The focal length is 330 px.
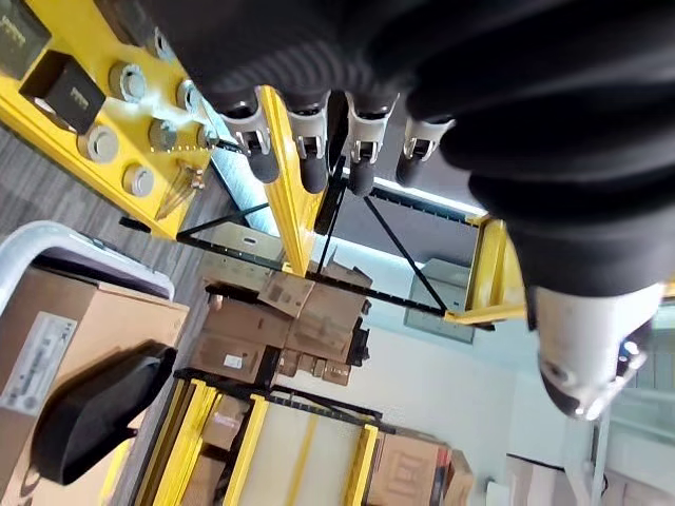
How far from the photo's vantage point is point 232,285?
6.216 feet

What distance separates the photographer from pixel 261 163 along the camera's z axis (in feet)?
0.46

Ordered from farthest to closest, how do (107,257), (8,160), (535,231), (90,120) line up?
1. (8,160)
2. (90,120)
3. (107,257)
4. (535,231)

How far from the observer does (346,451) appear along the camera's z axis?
2410 millimetres

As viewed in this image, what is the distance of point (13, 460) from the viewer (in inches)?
14.44

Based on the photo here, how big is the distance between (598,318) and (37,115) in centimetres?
83.6

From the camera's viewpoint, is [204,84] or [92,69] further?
[92,69]

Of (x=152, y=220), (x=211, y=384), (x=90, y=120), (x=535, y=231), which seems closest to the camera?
(x=535, y=231)

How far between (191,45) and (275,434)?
2.65 metres

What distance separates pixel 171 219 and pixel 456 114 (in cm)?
122.7

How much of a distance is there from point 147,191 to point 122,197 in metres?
0.07

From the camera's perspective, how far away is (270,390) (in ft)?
7.20

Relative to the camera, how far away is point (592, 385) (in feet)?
0.31

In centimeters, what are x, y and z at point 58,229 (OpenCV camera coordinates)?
(-35.5, -5.7, 40.9)

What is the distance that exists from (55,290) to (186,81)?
779 millimetres

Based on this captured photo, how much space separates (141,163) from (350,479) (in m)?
2.35

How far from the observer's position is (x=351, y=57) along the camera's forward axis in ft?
0.21

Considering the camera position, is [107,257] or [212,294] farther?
[212,294]

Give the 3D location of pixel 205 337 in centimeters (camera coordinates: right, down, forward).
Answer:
(-90.7, 41.0, 214.6)

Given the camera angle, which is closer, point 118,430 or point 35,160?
point 118,430

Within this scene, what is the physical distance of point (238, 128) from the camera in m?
0.11

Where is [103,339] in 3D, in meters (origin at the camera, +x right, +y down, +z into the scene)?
(-0.348, 0.094, 0.478)

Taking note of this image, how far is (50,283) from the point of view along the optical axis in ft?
1.37
